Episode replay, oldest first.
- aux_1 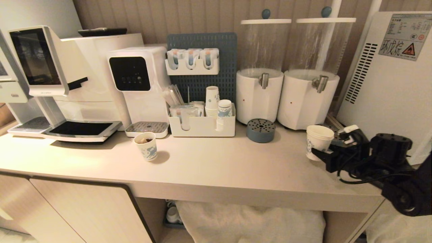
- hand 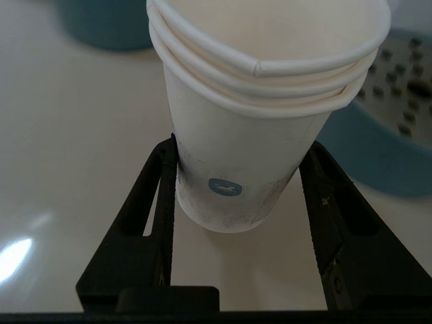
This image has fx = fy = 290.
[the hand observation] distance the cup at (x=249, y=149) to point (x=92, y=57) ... 9 inches.
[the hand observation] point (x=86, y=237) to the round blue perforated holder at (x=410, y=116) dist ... 8 inches.
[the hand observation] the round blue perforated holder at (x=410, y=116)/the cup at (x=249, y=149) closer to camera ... The cup.
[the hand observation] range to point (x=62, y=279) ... 6 inches.
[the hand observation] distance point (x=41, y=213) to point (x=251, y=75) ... 7 inches.
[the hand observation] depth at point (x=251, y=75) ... 3 inches.
